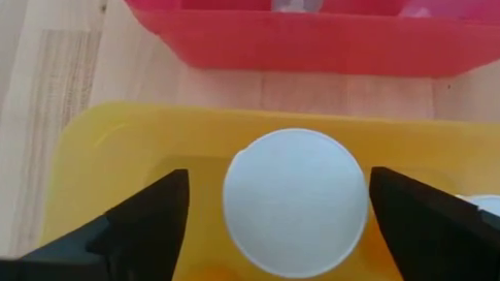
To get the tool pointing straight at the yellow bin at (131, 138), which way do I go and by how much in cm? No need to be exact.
Left 6 cm; up 0 cm.
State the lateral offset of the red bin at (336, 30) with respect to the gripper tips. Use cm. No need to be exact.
Right 2 cm.
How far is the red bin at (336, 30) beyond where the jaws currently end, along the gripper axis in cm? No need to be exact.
Around 4 cm.
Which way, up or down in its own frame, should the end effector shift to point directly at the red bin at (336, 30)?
Up.
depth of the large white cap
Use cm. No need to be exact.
Around 10 cm.
